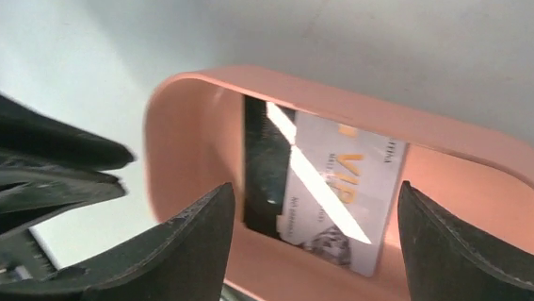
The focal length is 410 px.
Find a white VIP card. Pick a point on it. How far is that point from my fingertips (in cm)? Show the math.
Where the fingertips would meet: at (314, 193), depth: about 14.9 cm
White VIP card: at (344, 168), depth: about 19.6 cm
Ahead = object depth - fingertip depth = 19.6 - 14.9 = 4.7 cm
Right of the fingertips: about 1.4 cm
Down from the fingertips: about -0.7 cm
Total distance = sqrt(ahead^2 + right^2 + down^2) = sqrt(4.7^2 + 1.4^2 + (-0.7)^2) = 5.0 cm
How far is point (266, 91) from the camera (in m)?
0.163
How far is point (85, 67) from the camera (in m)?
0.275
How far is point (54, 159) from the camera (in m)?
0.183
